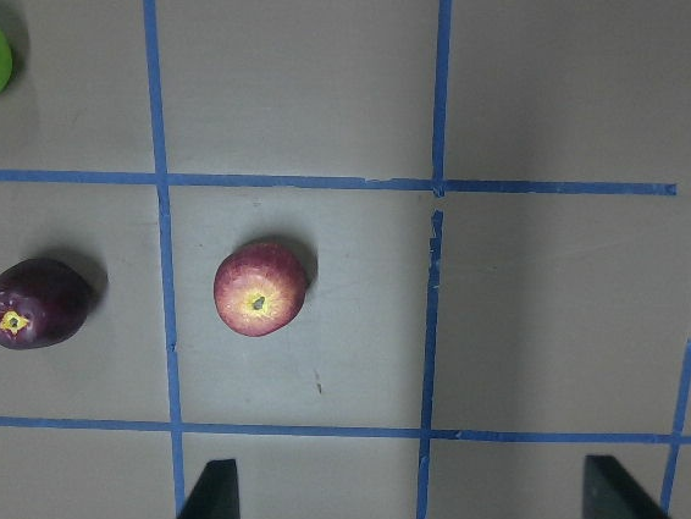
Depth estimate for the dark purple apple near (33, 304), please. 450 millimeters
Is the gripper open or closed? The gripper is open.
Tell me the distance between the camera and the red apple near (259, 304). 455 millimeters
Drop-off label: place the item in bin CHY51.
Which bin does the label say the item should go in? The item should go in bin CHY51.
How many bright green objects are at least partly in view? There is one bright green object in view.
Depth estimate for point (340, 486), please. 559 millimeters
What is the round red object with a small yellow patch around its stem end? A red apple
